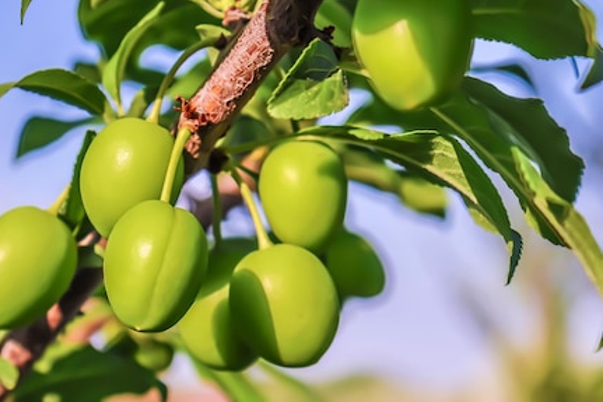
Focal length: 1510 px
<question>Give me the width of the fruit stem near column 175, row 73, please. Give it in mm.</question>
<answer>2 millimeters</answer>
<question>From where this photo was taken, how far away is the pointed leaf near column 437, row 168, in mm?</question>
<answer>368 millimeters</answer>
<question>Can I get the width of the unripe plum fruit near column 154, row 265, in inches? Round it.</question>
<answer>1 inch</answer>
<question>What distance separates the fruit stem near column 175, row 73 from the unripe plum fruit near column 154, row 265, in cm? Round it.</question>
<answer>7 centimeters</answer>
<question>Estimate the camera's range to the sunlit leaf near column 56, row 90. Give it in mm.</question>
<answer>405 millimeters</answer>
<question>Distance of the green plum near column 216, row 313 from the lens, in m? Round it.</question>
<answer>0.39 meters</answer>
